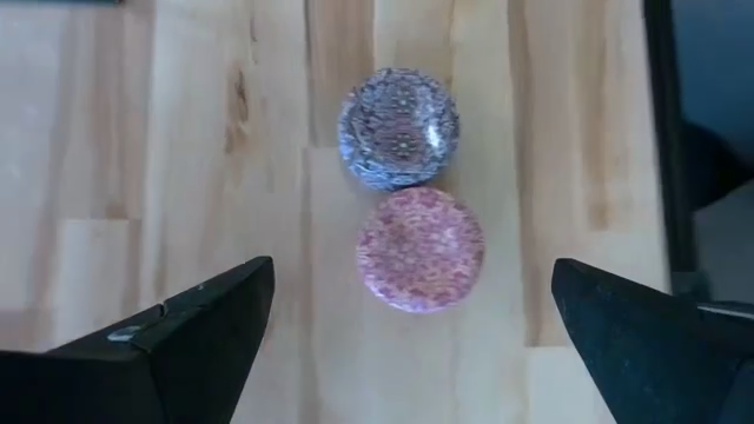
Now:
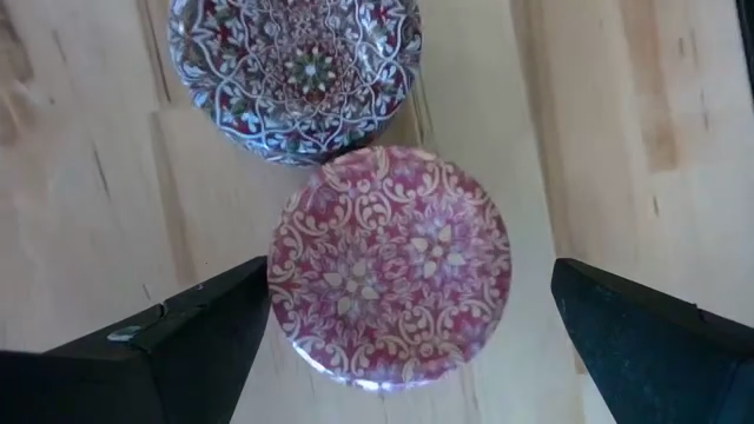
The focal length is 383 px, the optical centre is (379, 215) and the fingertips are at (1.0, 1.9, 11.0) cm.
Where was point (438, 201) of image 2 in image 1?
[445, 215]
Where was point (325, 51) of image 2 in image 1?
[412, 137]
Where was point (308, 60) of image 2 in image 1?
[402, 140]
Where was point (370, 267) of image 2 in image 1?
[411, 247]
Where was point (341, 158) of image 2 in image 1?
[400, 191]
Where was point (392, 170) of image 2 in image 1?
[421, 198]
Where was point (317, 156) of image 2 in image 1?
[397, 186]
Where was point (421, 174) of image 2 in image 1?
[435, 201]
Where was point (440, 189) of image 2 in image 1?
[445, 208]
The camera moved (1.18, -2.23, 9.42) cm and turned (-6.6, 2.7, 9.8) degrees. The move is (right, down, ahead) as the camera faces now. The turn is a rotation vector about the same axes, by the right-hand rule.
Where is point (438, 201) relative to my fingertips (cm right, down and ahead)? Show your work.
Match in image 1: (445, 215)
Lens distortion: small
With the camera's turn undone = (445, 215) rotated by (6.6, -2.7, -9.8) degrees = (422, 161)
Shift in y = 161 - 201 = -40 px
Pixels from centre = 161 - 215 = -54 px
Depth = (focal length × move down - pixels from centre × move ahead) / shift = (383 × (-2.23) - (-54) × 9.42) / (-40) = (-854.09 - (-508.68)) / (-40) = -345.41 / (-40) = 8.6 cm
Right of the camera = (x - centre x) × depth / focal length = (438 - 379) × 8.6 / 383 = 1.3 cm
Down from the camera = (y - centre y) × depth / focal length = (201 - 215) × 8.6 / 383 = -0.3 cm
From the fingertips = (right, down, depth) - fingertips = (1.3, -0.3, 8.6) - (1.0, 1.9, 11.0) = (0.3, -2.2, -2.4) cm
Between the fingers? no
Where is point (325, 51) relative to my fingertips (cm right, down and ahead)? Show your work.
Match in image 1: (412, 137)
Lens distortion: small
With the camera's turn undone = (412, 137) rotated by (6.6, -2.7, -9.8) degrees = (377, 87)
Shift in x = 377 - 325 = 52 px
Pixels from centre = 377 - 379 = -2 px
Depth = (focal length × move right - pixels from centre × move ahead) / shift = (383 × 1.18 - (-2) × 9.42) / 52 = (451.94 - (-18.84)) / 52 = 470.78 / 52 = 9.1 cm
Right of the camera = (x - centre x) × depth / focal length = (325 - 379) × 9.1 / 383 = -1.3 cm
Down from the camera = (y - centre y) × depth / focal length = (51 - 215) × 9.1 / 383 = -3.9 cm
From the fingertips = (right, down, depth) - fingertips = (-1.3, -3.9, 9.1) - (1.0, 1.9, 11.0) = (-2.3, -5.8, -1.9) cm
Between the fingers? no
